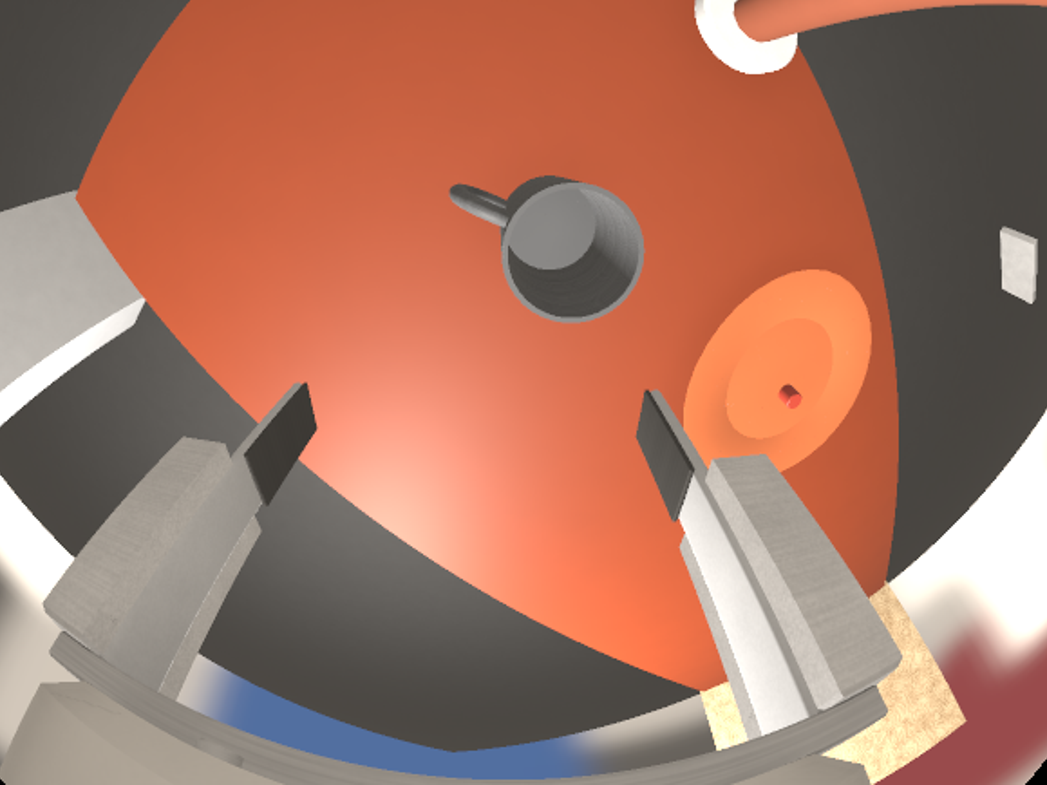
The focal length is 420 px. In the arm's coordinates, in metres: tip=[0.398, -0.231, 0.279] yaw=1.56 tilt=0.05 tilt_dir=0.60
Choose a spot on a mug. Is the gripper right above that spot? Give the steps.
Mug: pixel (563, 245)
Where the gripper would land: (486, 255)
Offset right in the image ~ 0.058 m
Offset up in the image ~ 0.011 m
Image right, in the arm's axes = (cos(yaw), sin(yaw)) = (cos(1.56), sin(1.56)) = (0.011, 1.000)
Image up, in the arm's axes = (-sin(yaw), cos(yaw)) = (-1.000, 0.011)
Move = offset right * image right + offset up * image up = 0.058 * (0.011, 1.000) + 0.011 * (-1.000, 0.011) = (-0.010, 0.058) m
Goal = tip + move = (0.398, -0.231) + (-0.010, 0.058) = (0.388, -0.173) m
Distance to move = sqrt((-0.010)**2 + 0.058**2) = 0.059 m
Lined up (within 0.02 m)? 0.059 >= 0.02, so no
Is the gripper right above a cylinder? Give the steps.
Cylinder: pixel (789, 397)
Where the gripper would land: (486, 255)
Offset right in the image ~ 0.301 m
Offset up in the image ~ -0.118 m
Image right, in the arm's axes = (cos(yaw), sin(yaw)) = (cos(1.56), sin(1.56)) = (0.011, 1.000)
Image up, in the arm's axes = (-sin(yaw), cos(yaw)) = (-1.000, 0.011)
Move = offset right * image right + offset up * image up = 0.301 * (0.011, 1.000) + (-0.118) * (-1.000, 0.011) = (0.121, 0.300) m
Goal = tip + move = (0.398, -0.231) + (0.121, 0.300) = (0.519, 0.069) m
Distance to move = sqrt(0.121**2 + 0.300**2) = 0.323 m
Lined up (within 0.02 m)? 0.323 >= 0.02, so no
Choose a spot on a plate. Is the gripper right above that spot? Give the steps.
Plate: pixel (773, 353)
Where the gripper would land: (486, 255)
Offset right in the image ~ 0.276 m
Offset up in the image ~ -0.078 m
Image right, in the arm's axes = (cos(yaw), sin(yaw)) = (cos(1.56), sin(1.56)) = (0.011, 1.000)
Image up, in the arm's axes = (-sin(yaw), cos(yaw)) = (-1.000, 0.011)
Move = offset right * image right + offset up * image up = 0.276 * (0.011, 1.000) + (-0.078) * (-1.000, 0.011) = (0.081, 0.275) m
Goal = tip + move = (0.398, -0.231) + (0.081, 0.275) = (0.479, 0.044) m
Distance to move = sqrt(0.081**2 + 0.275**2) = 0.287 m
Lined up (within 0.02 m)? 0.287 >= 0.02, so no
